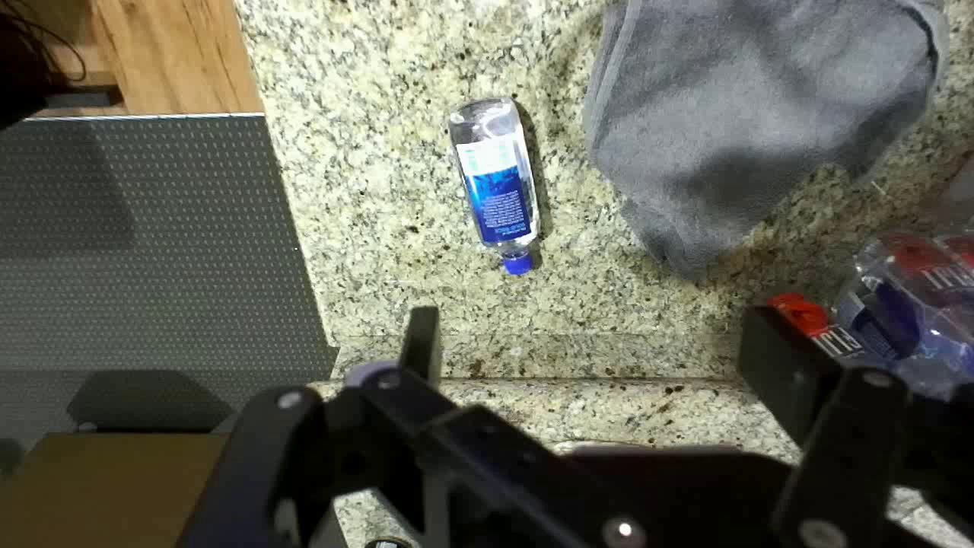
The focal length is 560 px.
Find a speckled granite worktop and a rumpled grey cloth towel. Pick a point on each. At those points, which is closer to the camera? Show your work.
Speckled granite worktop: at (380, 189), depth ≈ 58.3 cm
Rumpled grey cloth towel: at (754, 115), depth ≈ 48.5 cm
Depths: 48.5 < 58.3
Closer: rumpled grey cloth towel
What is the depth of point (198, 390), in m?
2.047
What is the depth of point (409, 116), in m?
0.535
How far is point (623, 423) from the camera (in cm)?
61.4
